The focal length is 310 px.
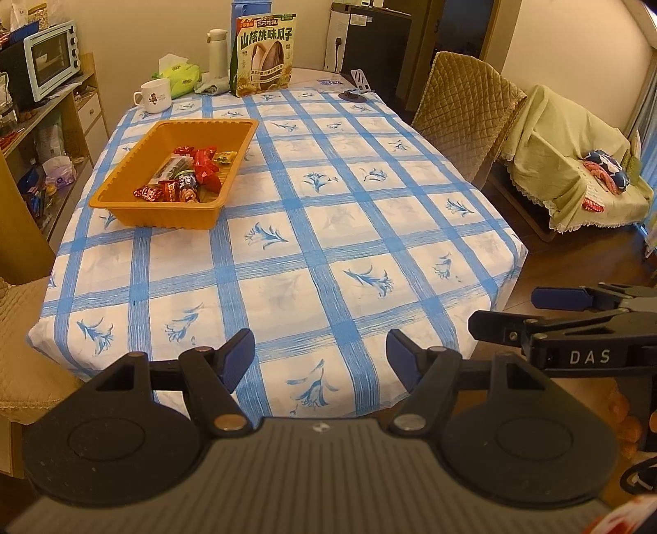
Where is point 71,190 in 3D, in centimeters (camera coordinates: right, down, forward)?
(-101.2, -28.1, 91.6)

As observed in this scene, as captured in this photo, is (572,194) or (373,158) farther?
(572,194)

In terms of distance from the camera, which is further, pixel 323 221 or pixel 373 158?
pixel 373 158

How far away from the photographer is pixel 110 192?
37.5 centimetres

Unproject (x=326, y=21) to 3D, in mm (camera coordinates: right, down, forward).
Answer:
(29, -1196, 1202)

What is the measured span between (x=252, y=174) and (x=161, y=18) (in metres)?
1.25

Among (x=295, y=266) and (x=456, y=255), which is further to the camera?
(x=456, y=255)

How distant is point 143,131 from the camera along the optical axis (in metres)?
0.61

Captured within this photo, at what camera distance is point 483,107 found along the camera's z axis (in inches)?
34.64

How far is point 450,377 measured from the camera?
0.252 feet

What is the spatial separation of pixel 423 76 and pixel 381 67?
1.95 meters

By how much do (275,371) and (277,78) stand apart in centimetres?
83.4

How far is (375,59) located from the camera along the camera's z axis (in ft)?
3.74

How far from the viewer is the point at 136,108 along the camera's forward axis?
70.9 cm

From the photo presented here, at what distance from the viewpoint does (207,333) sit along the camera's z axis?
0.31 metres

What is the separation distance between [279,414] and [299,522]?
0.27m

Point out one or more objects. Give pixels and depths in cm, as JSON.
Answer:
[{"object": "white mug", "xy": [153, 95], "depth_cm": 63.5}, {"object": "green tissue pack", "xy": [179, 74], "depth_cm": 72.7}, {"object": "tablecloth", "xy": [312, 229], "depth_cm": 43.5}]

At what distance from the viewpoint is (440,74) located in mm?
1000
